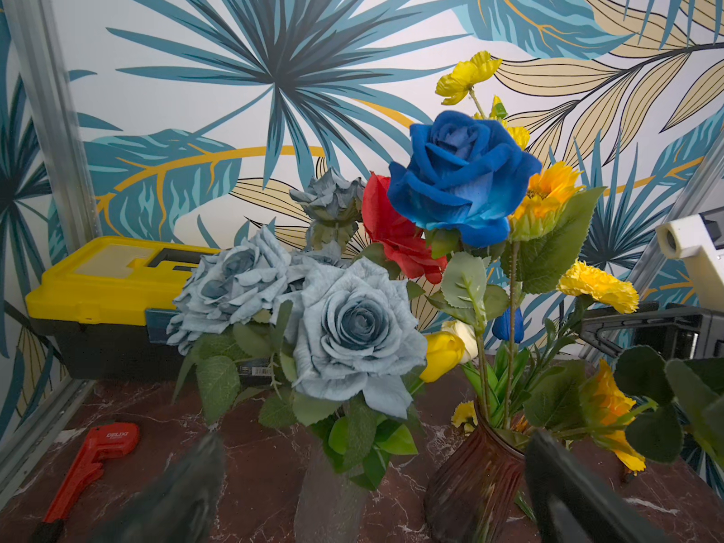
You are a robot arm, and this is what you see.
nearer item, the red wrench near column 86, row 466 vs the spot at column 145, row 87	red wrench near column 86, row 466
the spot at column 641, row 464-the spot at column 540, row 482 closer to camera	spot at column 540, row 482
viewer distance to the spot at column 53, row 346 (cm)	53.1
Euclidean the red wrench near column 86, row 466–the spot at column 145, row 87 (cm)	49.6
line length the spot at column 114, row 154 to the spot at column 641, row 464 (cm)	78.1
